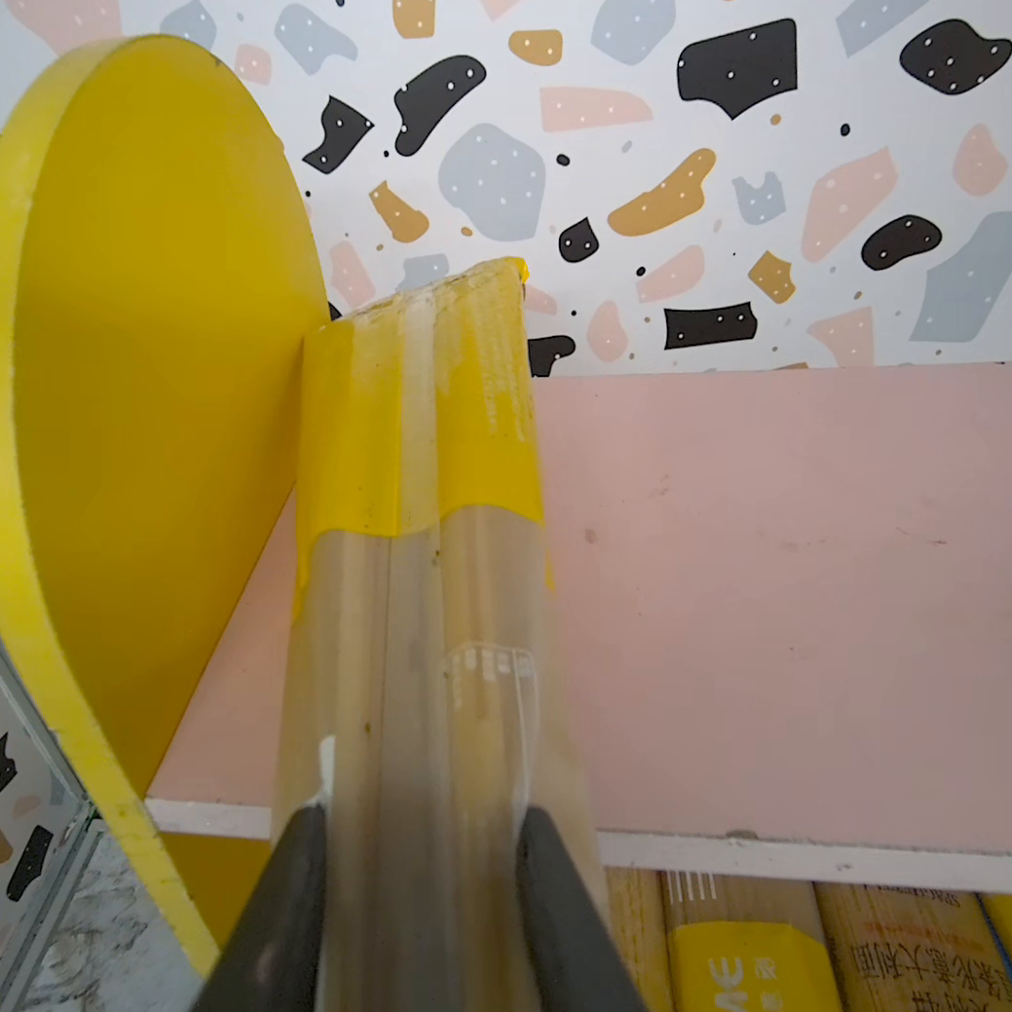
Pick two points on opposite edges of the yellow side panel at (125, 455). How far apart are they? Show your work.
Actual size ≈ 16.8 cm
Edge pixels: (88, 790), (173, 37)
Apparent size = √((173 - 88)² + (790 - 37)²) = 758 px
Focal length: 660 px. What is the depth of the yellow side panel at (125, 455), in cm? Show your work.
Depth = focal length · actual size / apparent size = 660 · 16.8 / 758 = 14.6 cm
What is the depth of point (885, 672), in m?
0.157
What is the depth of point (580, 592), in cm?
18.6
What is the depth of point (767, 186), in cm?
34.9
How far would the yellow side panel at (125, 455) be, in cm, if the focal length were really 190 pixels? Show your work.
Depth = focal length · actual size / apparent size = 190 · 16.8 / 758 = 4.2 cm
